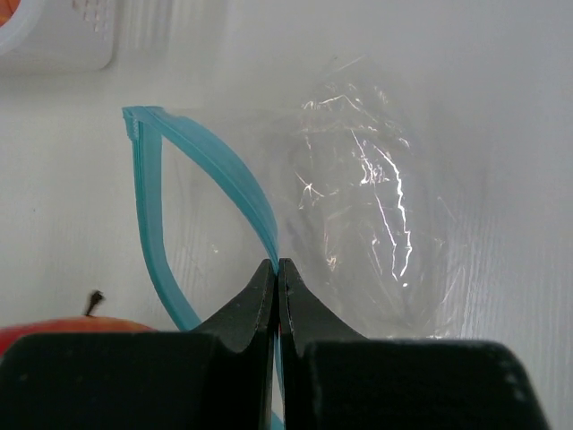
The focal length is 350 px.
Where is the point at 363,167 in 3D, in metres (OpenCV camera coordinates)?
(0.055, -0.036, 0.250)

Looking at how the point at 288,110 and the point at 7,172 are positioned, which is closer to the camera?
the point at 288,110

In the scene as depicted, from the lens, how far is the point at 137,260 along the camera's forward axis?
288 millimetres

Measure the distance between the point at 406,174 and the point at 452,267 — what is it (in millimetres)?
70

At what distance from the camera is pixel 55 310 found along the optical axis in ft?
1.000

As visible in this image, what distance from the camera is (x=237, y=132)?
273 mm

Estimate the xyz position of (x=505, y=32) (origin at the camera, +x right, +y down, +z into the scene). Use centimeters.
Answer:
(14.7, -12.5, 23.3)

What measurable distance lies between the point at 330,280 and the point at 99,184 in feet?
0.693

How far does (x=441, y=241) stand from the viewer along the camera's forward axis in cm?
23.6

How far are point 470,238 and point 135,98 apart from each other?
0.283 meters

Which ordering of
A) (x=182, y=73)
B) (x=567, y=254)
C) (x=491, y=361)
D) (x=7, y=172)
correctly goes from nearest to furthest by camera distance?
(x=491, y=361), (x=567, y=254), (x=182, y=73), (x=7, y=172)

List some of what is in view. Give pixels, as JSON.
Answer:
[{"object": "clear zip-top bag", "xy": [376, 206]}]

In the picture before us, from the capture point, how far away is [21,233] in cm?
31.6

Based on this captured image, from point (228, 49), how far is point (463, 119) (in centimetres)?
18.4

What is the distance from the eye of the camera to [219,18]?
28.1cm

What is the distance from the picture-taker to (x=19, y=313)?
313 mm

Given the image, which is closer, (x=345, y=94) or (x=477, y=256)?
(x=477, y=256)

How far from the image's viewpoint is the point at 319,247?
0.255 meters
